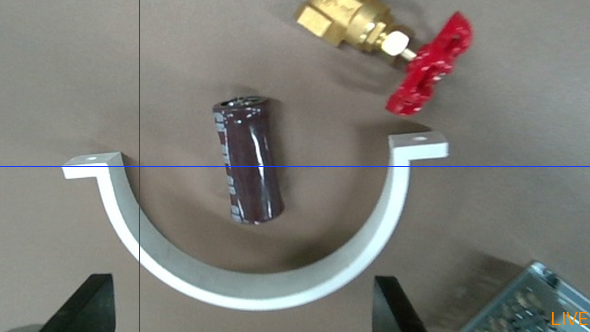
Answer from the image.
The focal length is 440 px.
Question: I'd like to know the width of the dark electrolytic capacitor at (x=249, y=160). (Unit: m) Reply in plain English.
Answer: That'd be about 0.026 meters.

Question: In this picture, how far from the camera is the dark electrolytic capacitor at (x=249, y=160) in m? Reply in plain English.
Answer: 0.217 meters, roughly.

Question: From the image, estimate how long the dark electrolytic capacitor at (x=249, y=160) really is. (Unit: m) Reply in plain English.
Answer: 0.065 meters, roughly.

